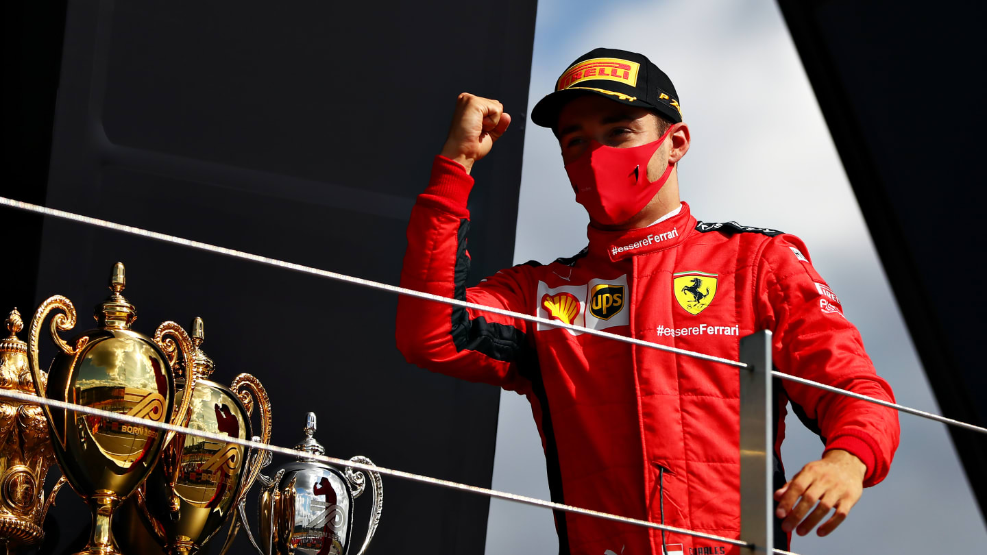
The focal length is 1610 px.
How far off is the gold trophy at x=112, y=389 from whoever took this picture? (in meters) Around 2.410 meters
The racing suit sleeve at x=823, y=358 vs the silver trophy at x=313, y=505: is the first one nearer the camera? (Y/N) Y
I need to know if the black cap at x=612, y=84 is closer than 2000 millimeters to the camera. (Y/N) N
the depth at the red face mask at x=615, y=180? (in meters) Around 2.591 meters
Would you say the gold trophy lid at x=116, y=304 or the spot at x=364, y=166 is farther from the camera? The spot at x=364, y=166
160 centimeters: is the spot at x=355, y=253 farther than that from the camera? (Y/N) Y
